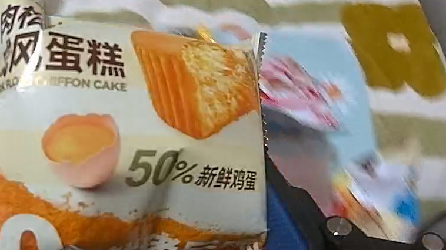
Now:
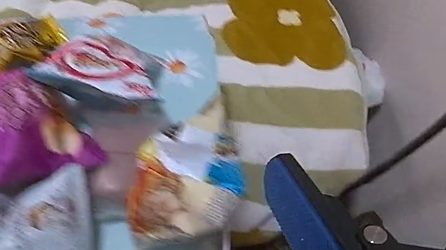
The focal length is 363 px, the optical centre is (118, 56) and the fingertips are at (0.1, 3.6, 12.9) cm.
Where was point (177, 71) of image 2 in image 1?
[334, 98]
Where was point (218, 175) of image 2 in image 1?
[405, 213]
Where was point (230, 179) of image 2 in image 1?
[414, 212]
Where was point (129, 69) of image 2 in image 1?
[312, 95]
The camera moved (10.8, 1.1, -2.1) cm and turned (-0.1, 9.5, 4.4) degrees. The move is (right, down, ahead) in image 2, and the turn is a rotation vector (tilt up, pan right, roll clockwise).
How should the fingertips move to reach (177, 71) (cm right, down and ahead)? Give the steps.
Match in image 1: (334, 98)
Lens distortion: too large to triangulate
Depth by eye ≈ 38.8 cm
Right of the camera = (x - centre x) * depth / focal length = (177 - 118) * 38.8 / 363 = 6.3 cm
Down from the camera = (y - centre y) * depth / focal length = (71 - 56) * 38.8 / 363 = 1.6 cm
From the fingertips = (right, down, depth) - fingertips = (6.3, 1.6, 38.8) - (0.1, 3.6, 12.9) = (6.2, -2.0, 25.9) cm
Between the fingers? no
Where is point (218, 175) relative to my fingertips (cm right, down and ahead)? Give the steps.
Match in image 1: (405, 213)
Lens distortion: too large to triangulate
Depth by eye ≈ 22.5 cm
Right of the camera ≈ 6.6 cm
Down from the camera ≈ 7.9 cm
From the fingertips = (right, down, depth) - fingertips = (6.6, 7.9, 22.5) - (0.1, 3.6, 12.9) = (6.5, 4.3, 9.6) cm
Between the fingers? no
